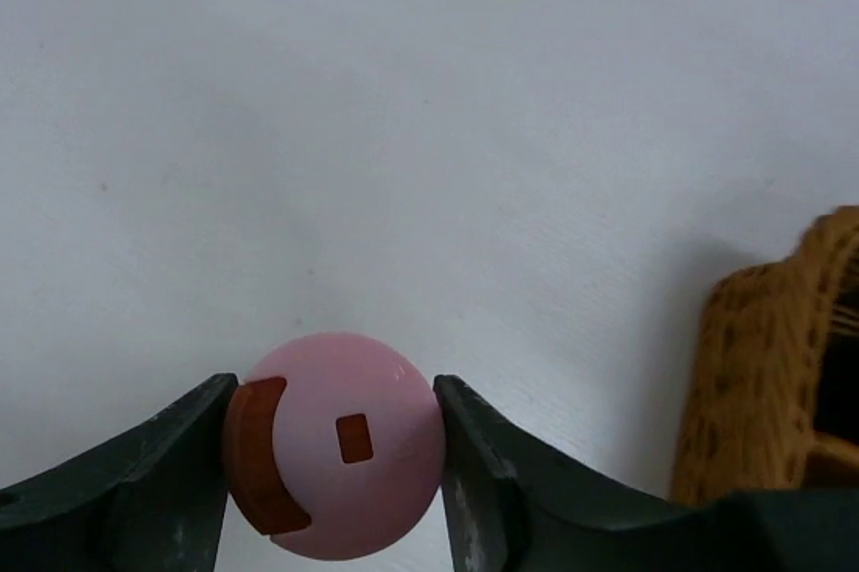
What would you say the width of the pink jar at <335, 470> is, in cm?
4.6
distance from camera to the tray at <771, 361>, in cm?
22.3
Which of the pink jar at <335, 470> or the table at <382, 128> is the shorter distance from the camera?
pink jar
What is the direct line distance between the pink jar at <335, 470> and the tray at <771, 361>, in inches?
7.4
